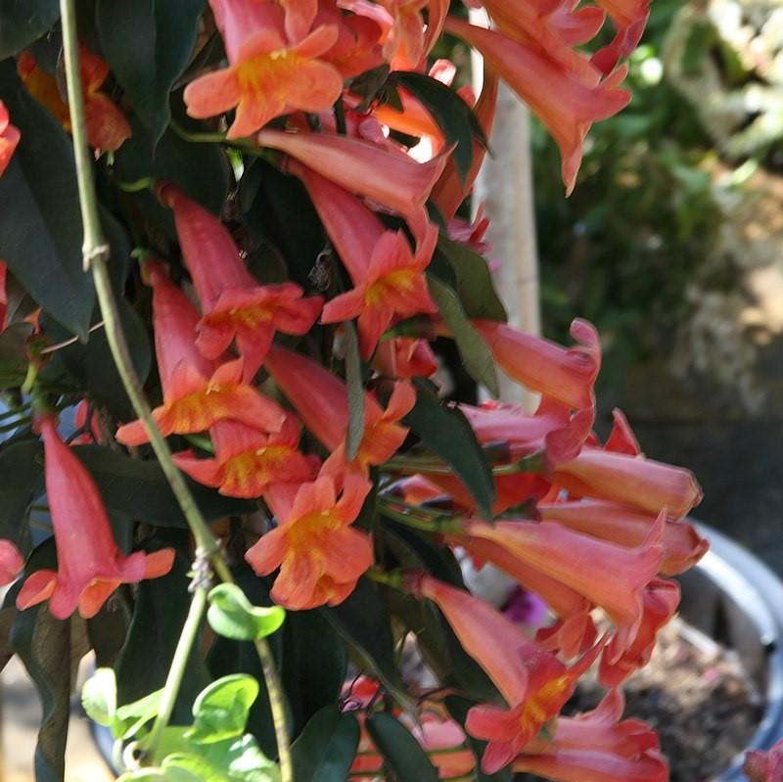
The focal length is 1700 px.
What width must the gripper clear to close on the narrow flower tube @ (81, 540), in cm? approx. 3.9 cm
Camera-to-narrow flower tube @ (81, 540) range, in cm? approx. 44.6 cm
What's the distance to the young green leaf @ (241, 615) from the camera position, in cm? approx. 38.0 cm
